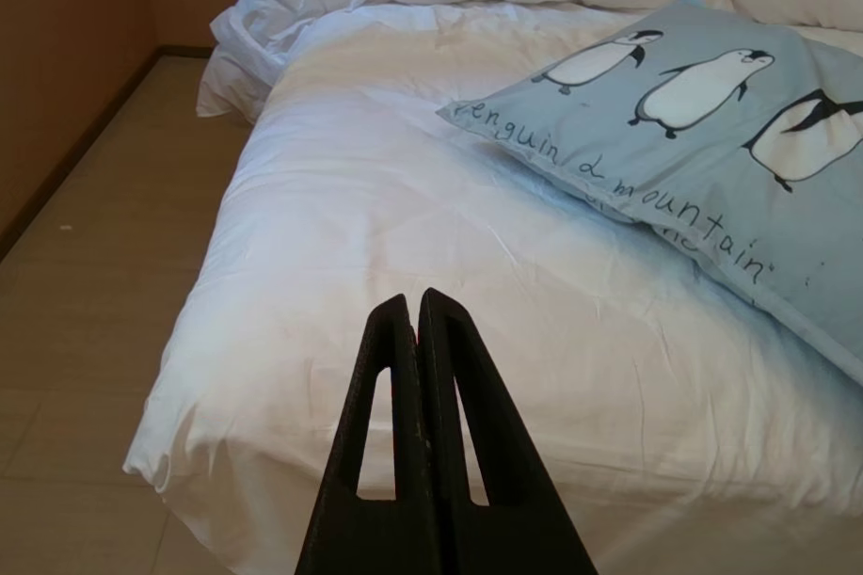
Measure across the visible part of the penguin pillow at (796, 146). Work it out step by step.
Physical size ≈ 22.6 cm
Endpoints: (710, 274), (858, 57)
Size in the image = √((858 − 710)² + (274 − 57)²) = 263 px
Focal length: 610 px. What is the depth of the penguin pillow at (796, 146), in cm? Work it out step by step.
Depth = focal length × physical size / size in the image = 610 × 22.6 / 263 = 52.4 cm
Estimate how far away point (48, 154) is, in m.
1.718
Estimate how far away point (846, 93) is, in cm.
49.6
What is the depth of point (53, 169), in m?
1.745
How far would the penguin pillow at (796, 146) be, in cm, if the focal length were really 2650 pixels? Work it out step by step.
Depth = focal length × physical size / size in the image = 2650 × 22.6 / 263 = 227.7 cm
